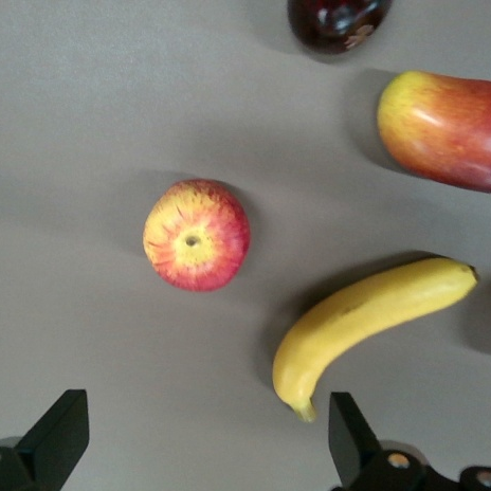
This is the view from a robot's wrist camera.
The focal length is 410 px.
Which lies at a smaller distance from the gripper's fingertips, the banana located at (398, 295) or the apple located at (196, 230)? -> the apple
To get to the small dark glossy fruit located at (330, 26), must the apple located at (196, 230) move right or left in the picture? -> right
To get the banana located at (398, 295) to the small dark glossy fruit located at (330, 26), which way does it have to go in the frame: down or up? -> up
